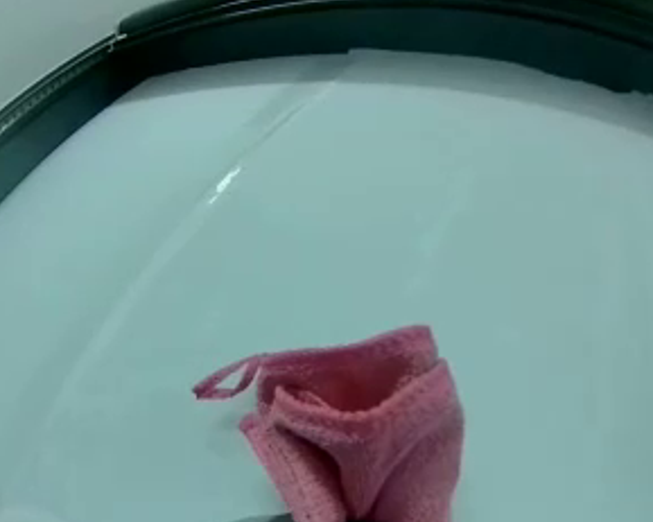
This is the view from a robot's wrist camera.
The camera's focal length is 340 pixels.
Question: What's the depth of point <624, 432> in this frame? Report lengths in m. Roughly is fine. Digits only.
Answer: 0.10

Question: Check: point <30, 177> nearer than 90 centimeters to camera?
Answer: Yes.

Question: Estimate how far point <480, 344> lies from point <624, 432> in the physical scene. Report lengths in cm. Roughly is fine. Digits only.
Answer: 7

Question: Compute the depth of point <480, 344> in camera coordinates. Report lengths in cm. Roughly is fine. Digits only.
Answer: 14

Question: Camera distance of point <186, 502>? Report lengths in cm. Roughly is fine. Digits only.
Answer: 11

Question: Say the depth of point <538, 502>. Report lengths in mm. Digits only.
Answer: 93

